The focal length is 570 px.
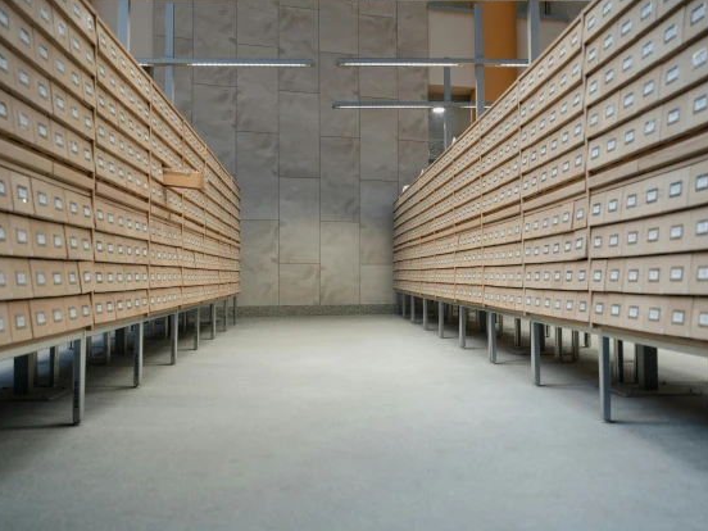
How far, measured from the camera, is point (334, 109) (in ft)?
42.0

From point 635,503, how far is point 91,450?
2.65 meters

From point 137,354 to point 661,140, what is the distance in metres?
4.15

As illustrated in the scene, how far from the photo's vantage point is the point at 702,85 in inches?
105

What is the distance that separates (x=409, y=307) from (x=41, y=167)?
404 inches

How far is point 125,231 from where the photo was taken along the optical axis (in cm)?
434

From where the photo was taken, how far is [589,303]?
3754 millimetres

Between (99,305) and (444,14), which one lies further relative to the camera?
(444,14)

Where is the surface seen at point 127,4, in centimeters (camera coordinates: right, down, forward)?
(-238, -274, 586)

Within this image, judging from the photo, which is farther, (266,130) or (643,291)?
(266,130)

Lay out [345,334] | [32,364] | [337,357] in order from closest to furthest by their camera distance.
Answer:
[32,364], [337,357], [345,334]

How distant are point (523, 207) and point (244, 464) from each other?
3217 millimetres

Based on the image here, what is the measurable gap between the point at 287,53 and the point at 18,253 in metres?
10.8

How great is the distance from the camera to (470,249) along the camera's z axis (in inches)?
261

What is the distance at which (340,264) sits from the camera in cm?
1276

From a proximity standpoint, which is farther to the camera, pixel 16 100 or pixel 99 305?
pixel 99 305

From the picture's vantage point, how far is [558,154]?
419cm

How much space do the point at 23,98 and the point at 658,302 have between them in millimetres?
3411

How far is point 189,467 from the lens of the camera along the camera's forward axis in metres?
2.80

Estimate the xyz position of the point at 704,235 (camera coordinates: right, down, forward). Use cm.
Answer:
(158, -14, 266)

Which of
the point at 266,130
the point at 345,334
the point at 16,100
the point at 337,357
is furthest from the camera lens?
the point at 266,130

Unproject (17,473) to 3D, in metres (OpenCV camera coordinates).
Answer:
(-1.60, 0.99, 2.70)

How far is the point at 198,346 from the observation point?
743 centimetres
